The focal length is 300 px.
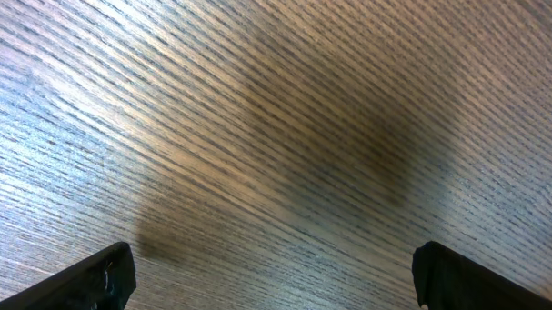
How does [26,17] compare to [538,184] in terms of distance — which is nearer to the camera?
[26,17]

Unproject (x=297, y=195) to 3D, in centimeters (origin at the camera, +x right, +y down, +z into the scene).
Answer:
(0.7, 1.4, 10.1)

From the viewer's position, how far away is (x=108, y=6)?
77 mm

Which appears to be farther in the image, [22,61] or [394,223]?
[394,223]

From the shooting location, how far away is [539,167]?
106 millimetres

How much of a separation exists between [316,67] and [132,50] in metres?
0.052

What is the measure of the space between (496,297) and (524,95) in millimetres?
69

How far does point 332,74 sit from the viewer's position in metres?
0.088

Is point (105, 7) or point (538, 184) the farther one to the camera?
point (538, 184)

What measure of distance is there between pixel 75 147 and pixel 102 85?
22 mm

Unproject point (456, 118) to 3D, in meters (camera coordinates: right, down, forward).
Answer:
(0.060, -0.012, 0.096)

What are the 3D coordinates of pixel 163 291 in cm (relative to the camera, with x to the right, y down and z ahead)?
(-4.2, 5.1, 11.1)

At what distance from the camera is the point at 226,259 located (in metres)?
0.108

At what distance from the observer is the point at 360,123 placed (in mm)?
94

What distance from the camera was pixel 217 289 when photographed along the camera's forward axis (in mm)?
112

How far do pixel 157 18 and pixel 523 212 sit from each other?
0.474ft

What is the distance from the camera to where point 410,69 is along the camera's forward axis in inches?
3.52

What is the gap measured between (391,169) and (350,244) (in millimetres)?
32

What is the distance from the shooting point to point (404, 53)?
8.8cm

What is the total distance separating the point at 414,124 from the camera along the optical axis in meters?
0.096
